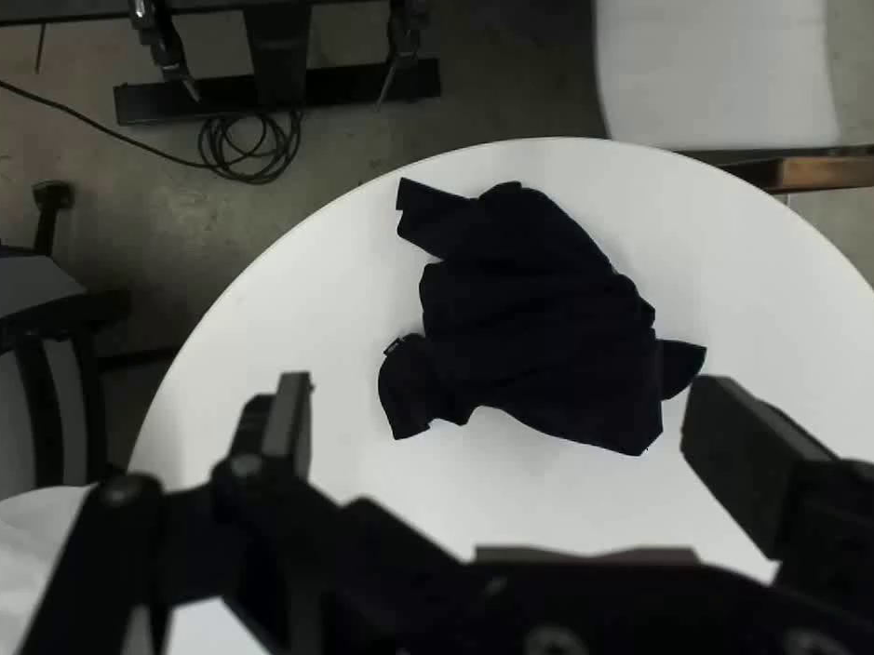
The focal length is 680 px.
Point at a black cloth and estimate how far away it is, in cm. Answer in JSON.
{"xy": [537, 346], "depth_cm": 60.8}
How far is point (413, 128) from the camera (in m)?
1.489
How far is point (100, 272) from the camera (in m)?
1.477
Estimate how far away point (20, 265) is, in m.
0.891
